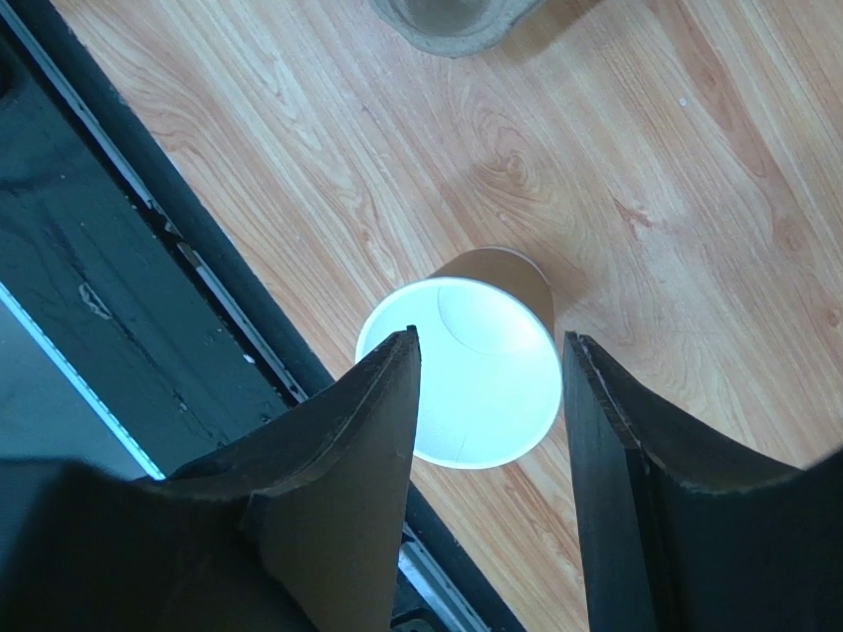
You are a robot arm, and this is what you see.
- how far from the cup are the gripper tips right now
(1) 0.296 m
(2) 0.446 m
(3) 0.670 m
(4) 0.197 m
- 4
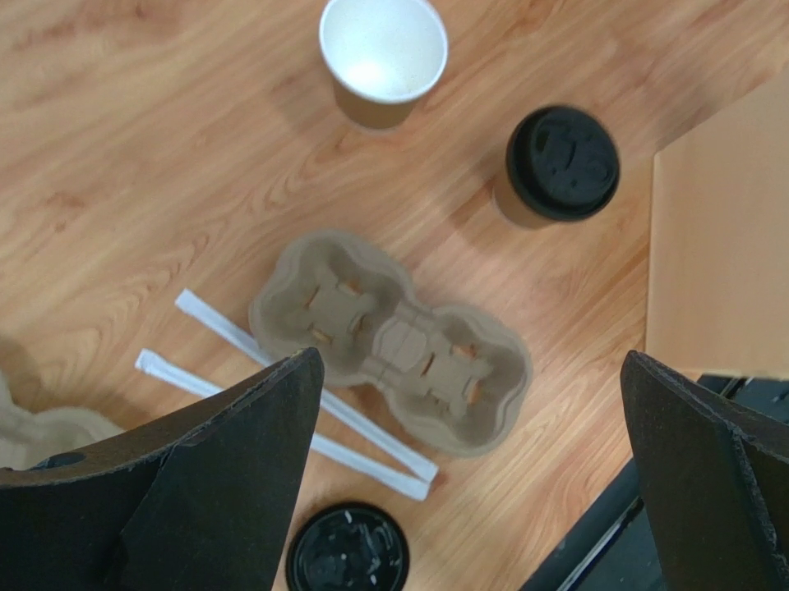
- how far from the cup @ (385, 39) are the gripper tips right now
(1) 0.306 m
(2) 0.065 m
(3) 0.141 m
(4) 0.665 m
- 1
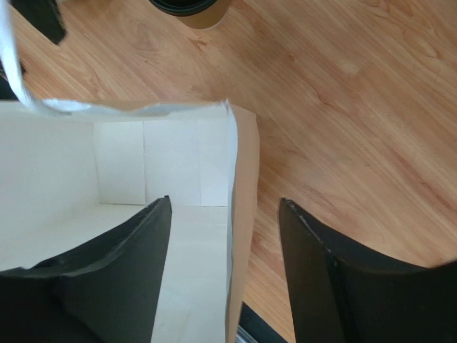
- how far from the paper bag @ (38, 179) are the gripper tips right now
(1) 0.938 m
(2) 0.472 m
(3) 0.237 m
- 3
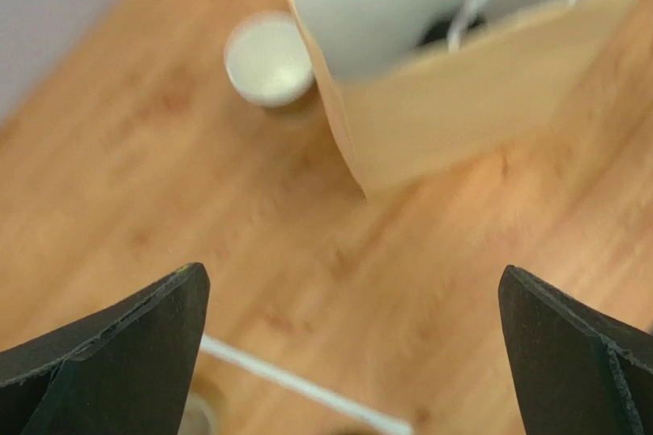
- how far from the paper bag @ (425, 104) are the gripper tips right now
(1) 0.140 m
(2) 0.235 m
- 2
